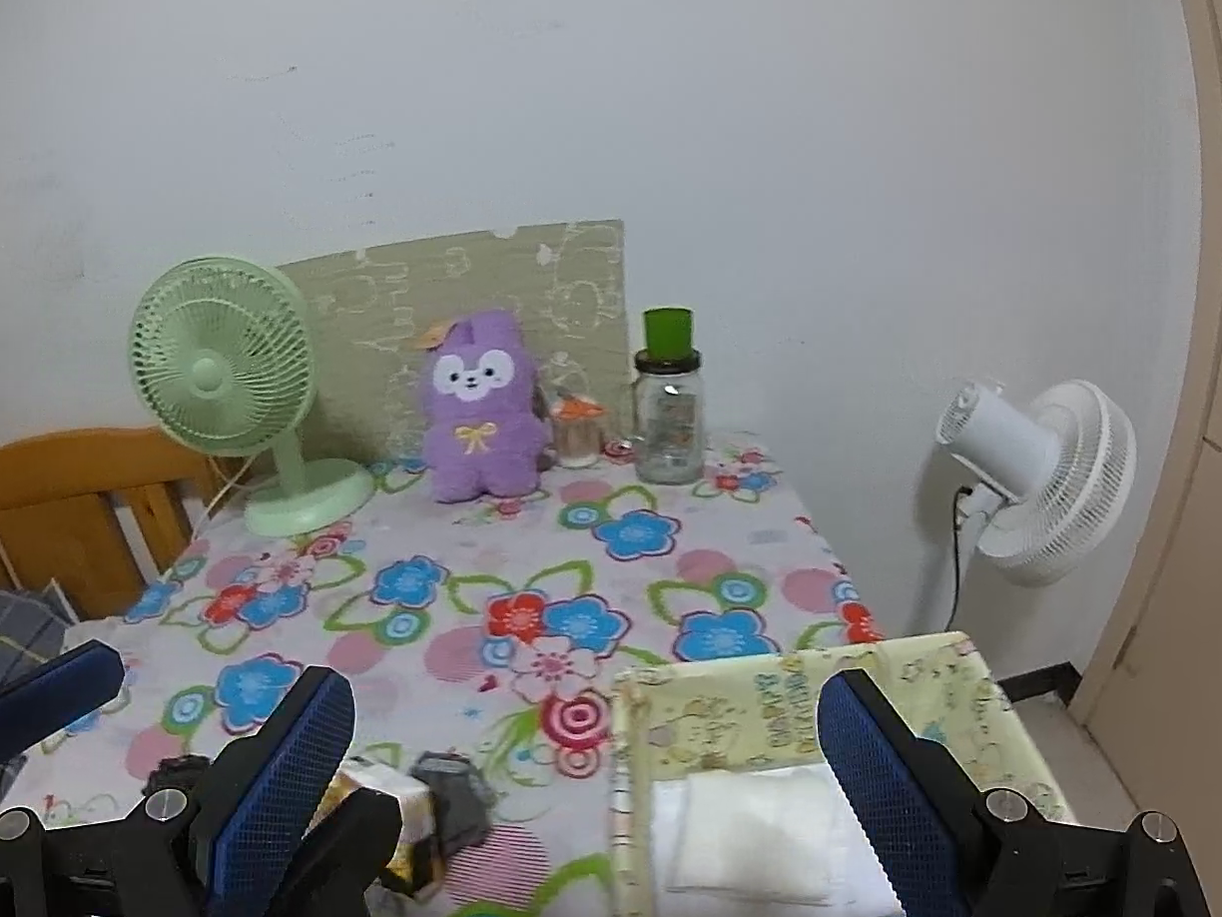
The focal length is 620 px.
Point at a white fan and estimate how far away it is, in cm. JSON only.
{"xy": [1051, 467], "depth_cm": 59.6}
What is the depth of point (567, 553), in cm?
56.2
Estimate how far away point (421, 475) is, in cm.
73.7
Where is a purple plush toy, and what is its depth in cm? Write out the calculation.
Location: (486, 441)
Endpoints: (424, 410), (533, 400)
Size in pixels = sqrt((533 - 424)**2 + (410 - 400)**2) = 109 px
True size ~ 12.1 cm
Distance = focal length * true size / size in pixels = 620 * 12.1 / 109 = 68.8 cm
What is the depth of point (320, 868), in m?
0.08
